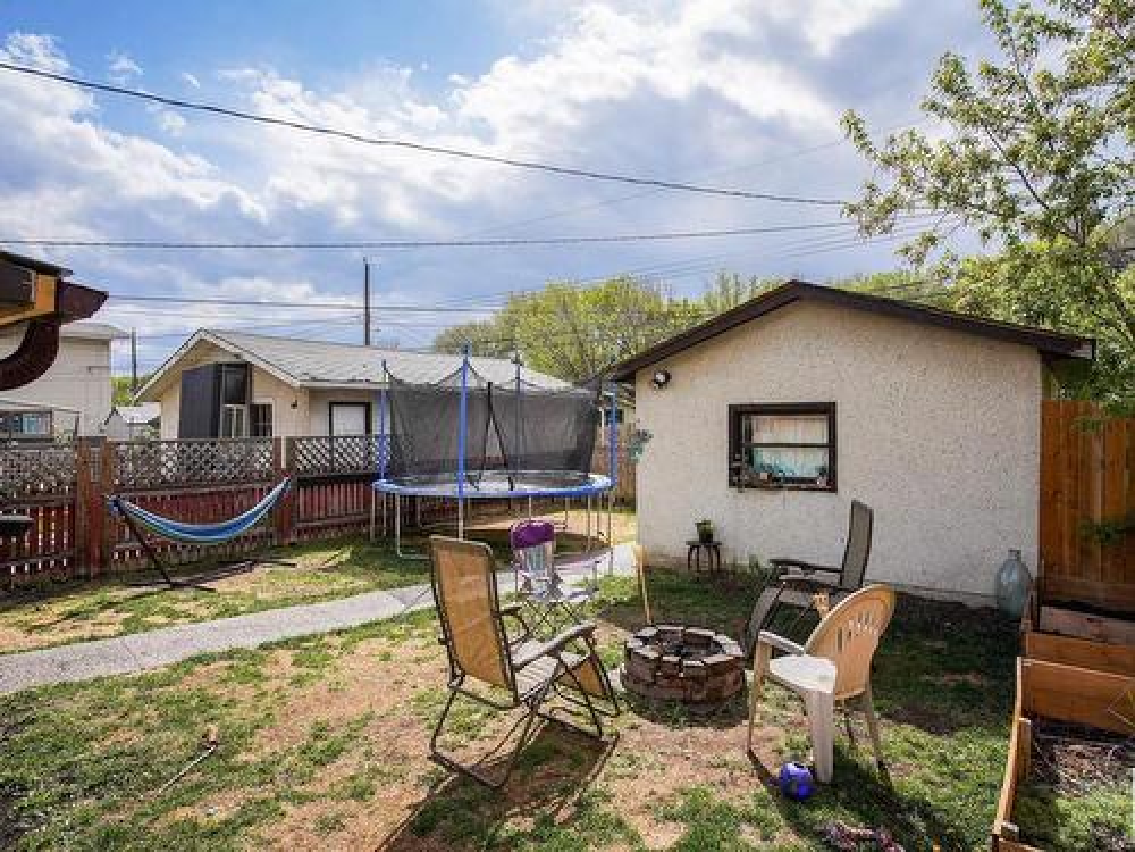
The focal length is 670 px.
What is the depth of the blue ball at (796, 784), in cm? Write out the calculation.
Opposite edges: (796, 762), (796, 800)
Real span ≈ 17.4 cm
Span in pixels = 800 - 762 = 38 px
Distance from the camera = focal length × real span / span in pixels = 670 × 17.4 / 38 = 306.8 cm
